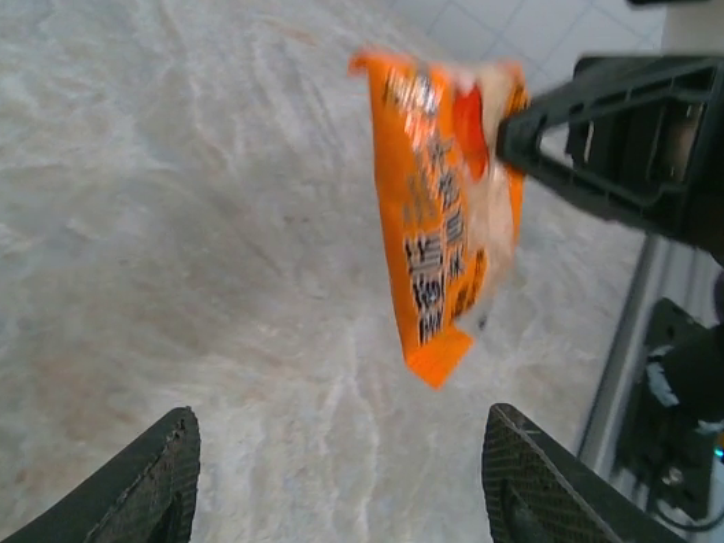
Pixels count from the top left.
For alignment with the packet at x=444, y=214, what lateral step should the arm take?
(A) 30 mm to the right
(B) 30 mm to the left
(A)
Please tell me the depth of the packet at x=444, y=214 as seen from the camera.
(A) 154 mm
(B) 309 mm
(A)
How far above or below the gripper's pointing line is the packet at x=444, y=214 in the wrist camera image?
11 mm up
